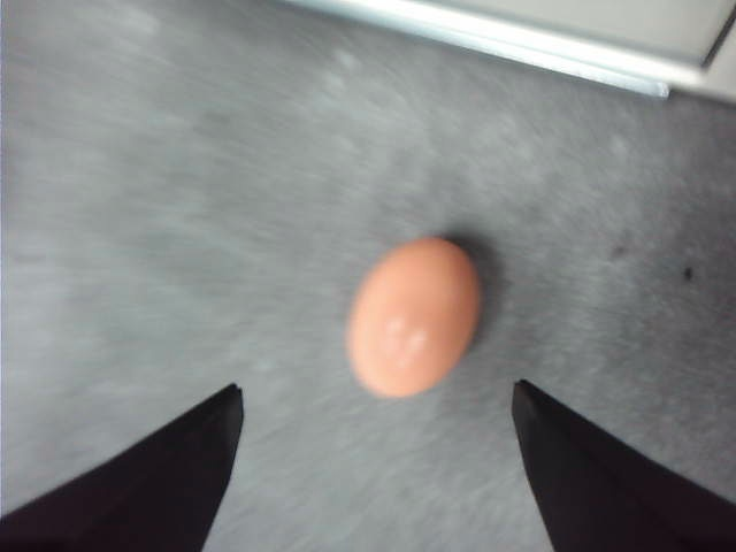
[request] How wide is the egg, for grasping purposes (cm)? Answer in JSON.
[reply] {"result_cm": 4.4}
